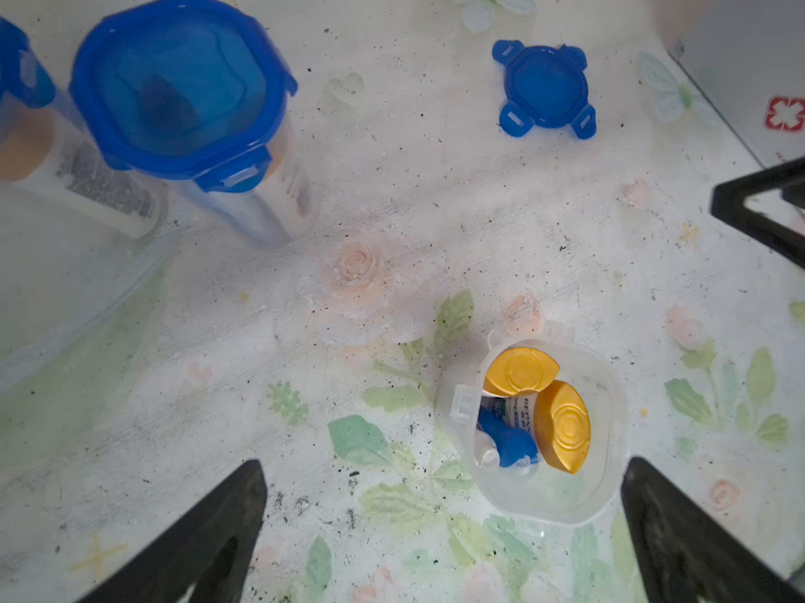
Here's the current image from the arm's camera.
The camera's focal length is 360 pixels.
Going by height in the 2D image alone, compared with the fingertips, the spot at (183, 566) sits lower.
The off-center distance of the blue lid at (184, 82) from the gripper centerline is 119 mm left.
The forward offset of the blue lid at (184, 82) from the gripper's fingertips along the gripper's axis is 122 mm.
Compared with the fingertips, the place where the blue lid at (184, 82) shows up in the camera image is higher.
